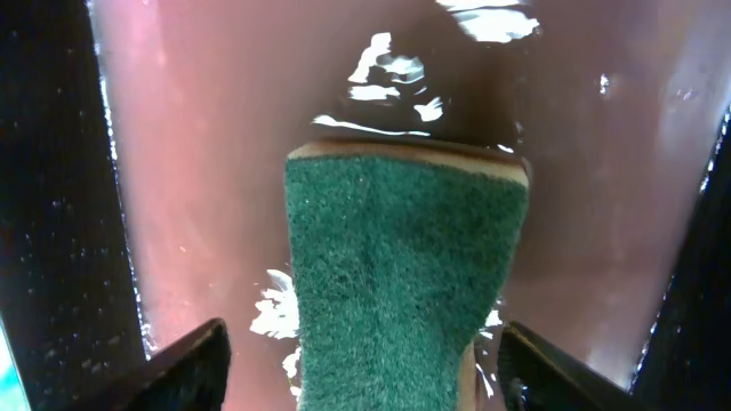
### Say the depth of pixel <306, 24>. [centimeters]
9.9

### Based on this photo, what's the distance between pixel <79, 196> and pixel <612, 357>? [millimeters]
172

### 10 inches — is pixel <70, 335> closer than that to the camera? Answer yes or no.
Yes.

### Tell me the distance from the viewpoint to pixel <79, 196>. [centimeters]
11.4

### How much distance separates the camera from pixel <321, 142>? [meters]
0.105

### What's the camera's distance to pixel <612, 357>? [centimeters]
11.2

